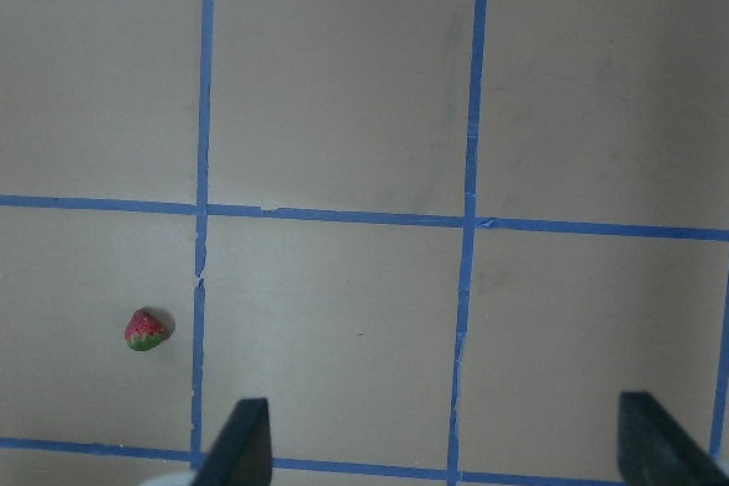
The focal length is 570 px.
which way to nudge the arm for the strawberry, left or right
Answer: Left
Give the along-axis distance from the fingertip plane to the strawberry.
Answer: 34.2cm
